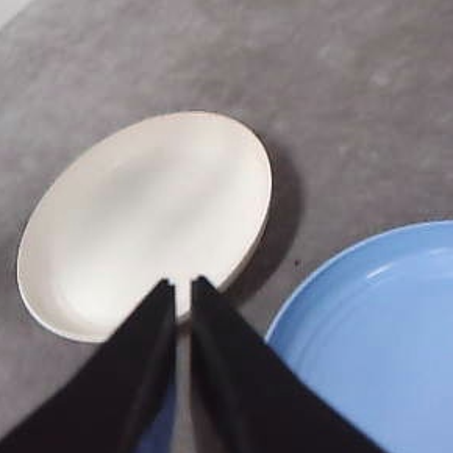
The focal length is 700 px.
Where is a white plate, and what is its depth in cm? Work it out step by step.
Location: (164, 200)
Edge pixels: (29, 311), (258, 142)
Size in pixels = sqrt((258 - 29)**2 + (311 - 142)**2) = 285 px
Actual size ~ 19.5 cm
Distance from the camera = focal length * actual size / size in pixels = 700 * 19.5 / 285 = 47.9 cm
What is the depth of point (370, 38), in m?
0.570
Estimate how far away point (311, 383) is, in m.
0.379
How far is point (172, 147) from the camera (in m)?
0.558
